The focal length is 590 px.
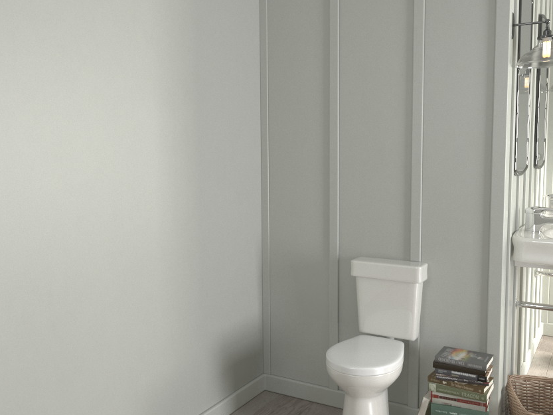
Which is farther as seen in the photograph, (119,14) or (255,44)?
(255,44)

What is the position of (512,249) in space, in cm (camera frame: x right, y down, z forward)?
(111, 20, 284)

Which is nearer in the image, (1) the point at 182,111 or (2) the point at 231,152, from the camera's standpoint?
(1) the point at 182,111

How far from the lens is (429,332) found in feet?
8.93

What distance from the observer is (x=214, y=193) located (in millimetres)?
2711

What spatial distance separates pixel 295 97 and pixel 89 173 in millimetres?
1252

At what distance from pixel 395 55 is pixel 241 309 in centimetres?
142

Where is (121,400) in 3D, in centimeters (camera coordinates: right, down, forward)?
(-60, 74, 223)

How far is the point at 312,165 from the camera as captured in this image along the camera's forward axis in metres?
2.93

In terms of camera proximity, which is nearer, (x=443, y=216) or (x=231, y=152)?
(x=443, y=216)

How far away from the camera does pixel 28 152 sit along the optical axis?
1.81 metres

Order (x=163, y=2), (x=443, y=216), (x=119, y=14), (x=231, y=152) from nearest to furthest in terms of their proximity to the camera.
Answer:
1. (x=119, y=14)
2. (x=163, y=2)
3. (x=443, y=216)
4. (x=231, y=152)

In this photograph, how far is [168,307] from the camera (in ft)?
8.04

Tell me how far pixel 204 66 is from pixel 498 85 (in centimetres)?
125

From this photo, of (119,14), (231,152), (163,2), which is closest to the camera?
(119,14)

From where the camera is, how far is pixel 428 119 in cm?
263

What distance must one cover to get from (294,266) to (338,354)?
0.65 meters

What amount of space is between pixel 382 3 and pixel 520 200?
1204 mm

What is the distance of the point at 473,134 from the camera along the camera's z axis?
8.37 ft

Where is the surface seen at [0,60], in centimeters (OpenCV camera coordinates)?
(-82, -44, 171)

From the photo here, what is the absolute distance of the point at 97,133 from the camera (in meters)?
2.06

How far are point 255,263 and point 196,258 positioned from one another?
1.69 ft

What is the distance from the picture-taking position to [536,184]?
3.49 m
